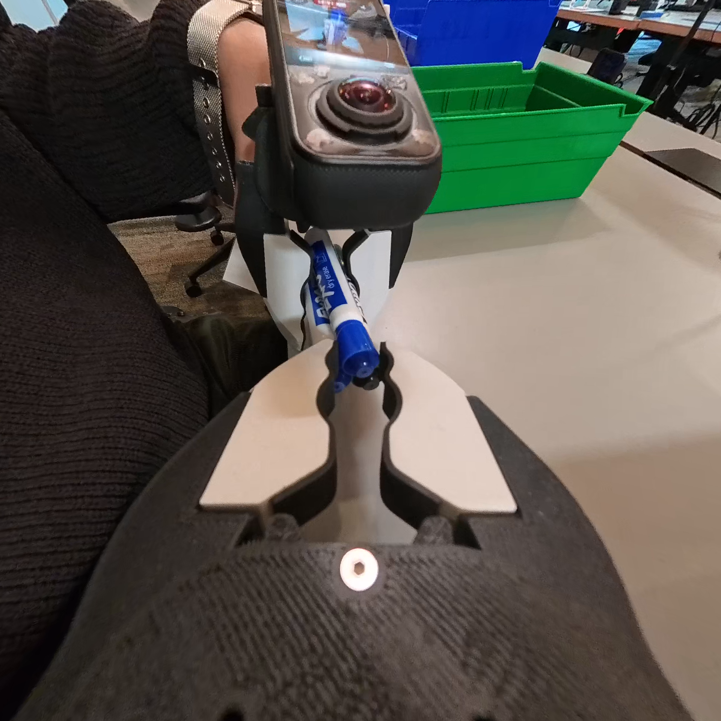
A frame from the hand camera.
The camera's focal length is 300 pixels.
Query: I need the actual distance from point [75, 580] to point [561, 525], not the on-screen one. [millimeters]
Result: 210 millimeters
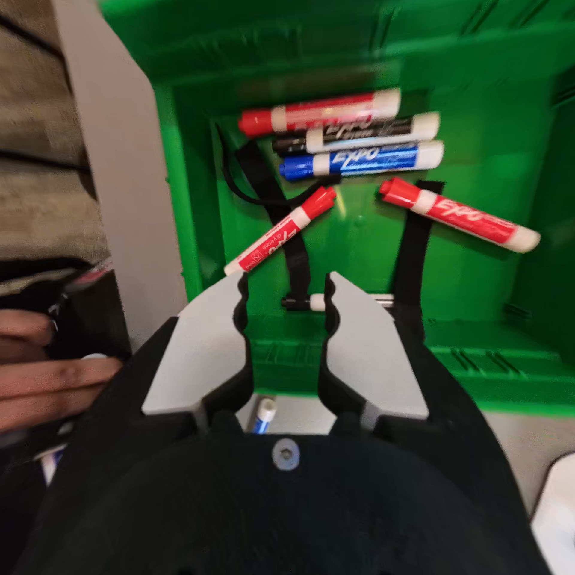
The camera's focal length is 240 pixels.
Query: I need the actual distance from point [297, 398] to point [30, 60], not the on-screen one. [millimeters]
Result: 1523 millimeters
